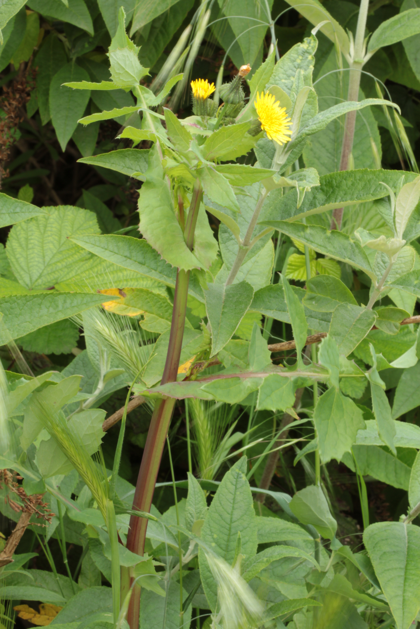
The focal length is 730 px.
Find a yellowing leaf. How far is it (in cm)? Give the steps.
Location: (119, 302)
Edge pixels: (103, 290), (142, 314)
Span in pixels = √((142 - 103)² + (314 - 290)²) = 46 px
Real span ≈ 2.4 cm
Distance = focal length × real span / span in pixels = 730 × 2.4 / 46 = 38.1 cm
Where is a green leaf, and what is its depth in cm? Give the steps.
Location: (229, 524)
Edge pixels: (211, 609), (245, 457)
Span in pixels = √((245 - 211)² + (609 - 457)²) = 156 px
Real span ≈ 7.6 cm
Distance = focal length × real span / span in pixels = 730 × 7.6 / 156 = 35.6 cm
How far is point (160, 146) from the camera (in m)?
0.310
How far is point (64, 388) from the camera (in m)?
0.315
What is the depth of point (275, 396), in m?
0.295
